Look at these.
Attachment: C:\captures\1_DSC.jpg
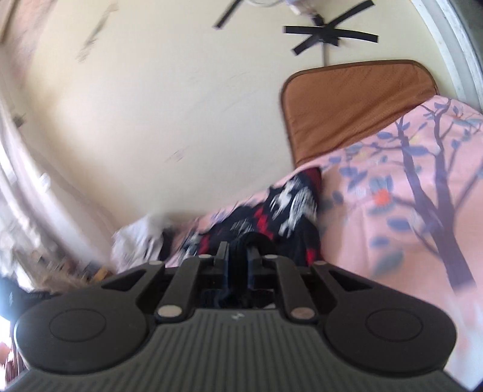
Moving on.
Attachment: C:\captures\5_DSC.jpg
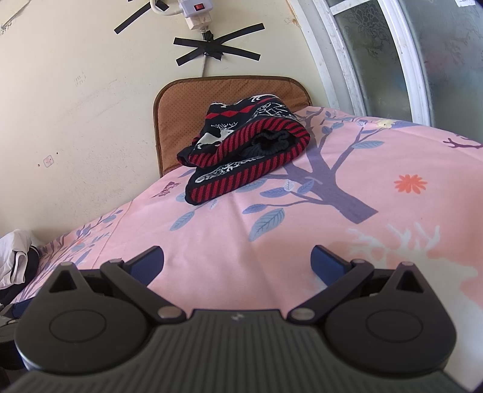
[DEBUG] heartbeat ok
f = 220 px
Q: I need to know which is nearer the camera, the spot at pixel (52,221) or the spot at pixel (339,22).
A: spot at pixel (339,22)
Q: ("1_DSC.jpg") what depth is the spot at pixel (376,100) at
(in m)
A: 0.326
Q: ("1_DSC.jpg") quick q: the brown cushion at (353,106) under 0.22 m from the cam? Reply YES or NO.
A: NO
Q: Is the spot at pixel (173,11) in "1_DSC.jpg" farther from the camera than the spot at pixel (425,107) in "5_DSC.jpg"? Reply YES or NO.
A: YES
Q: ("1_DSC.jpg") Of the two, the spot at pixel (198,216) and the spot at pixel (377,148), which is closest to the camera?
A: spot at pixel (377,148)
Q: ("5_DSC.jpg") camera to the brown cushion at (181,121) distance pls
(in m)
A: 0.406
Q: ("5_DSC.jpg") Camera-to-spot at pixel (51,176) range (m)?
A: 0.400
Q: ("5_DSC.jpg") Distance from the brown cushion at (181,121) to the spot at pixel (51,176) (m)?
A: 0.361
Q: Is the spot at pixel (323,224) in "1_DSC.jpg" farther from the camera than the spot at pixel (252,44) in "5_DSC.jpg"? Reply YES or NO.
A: NO
